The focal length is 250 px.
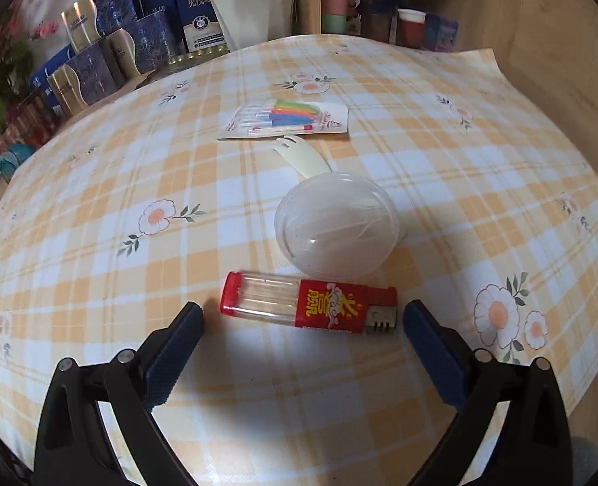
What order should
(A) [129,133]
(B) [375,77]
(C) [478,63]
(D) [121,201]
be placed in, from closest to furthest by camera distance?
(D) [121,201] → (A) [129,133] → (B) [375,77] → (C) [478,63]

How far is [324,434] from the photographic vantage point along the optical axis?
0.087 m

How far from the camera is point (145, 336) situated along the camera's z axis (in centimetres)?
11.1

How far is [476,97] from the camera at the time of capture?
0.245m

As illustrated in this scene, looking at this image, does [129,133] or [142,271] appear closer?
[142,271]

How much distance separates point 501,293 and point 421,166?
109 millimetres

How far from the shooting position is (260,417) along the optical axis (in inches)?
3.62

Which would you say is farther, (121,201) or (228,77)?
(228,77)

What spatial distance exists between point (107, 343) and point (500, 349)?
22.7cm

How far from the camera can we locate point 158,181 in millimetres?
171

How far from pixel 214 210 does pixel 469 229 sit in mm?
168

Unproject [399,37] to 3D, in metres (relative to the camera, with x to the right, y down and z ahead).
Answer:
(0.223, -0.456, 0.377)

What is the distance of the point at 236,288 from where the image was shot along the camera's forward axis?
117mm

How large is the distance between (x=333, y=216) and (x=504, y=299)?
0.397 feet

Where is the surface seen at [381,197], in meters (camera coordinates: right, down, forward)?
(0.051, -0.028, 0.147)

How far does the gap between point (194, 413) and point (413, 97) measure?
33.4 centimetres

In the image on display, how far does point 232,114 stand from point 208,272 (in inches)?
6.42

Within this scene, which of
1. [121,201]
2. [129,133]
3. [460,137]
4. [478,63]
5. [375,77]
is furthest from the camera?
[478,63]

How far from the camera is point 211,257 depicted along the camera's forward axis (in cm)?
13.5

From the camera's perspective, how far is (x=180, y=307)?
120 mm

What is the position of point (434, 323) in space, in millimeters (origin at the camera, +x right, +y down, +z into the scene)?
(54, 32, 85)

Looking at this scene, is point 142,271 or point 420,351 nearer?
point 420,351

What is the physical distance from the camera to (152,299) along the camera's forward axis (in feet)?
0.402
